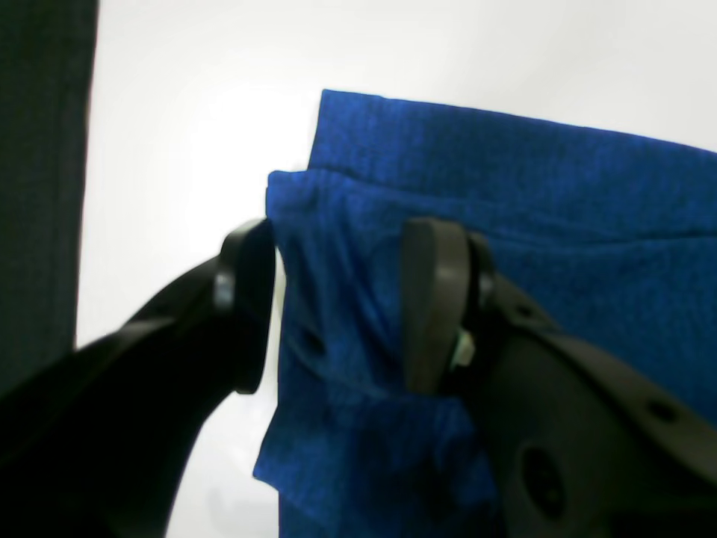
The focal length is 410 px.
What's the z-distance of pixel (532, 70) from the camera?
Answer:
14 cm.
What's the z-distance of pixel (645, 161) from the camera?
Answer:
14 cm.
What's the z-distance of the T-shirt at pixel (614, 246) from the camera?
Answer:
14 cm.
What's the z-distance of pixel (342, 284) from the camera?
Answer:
13 cm.
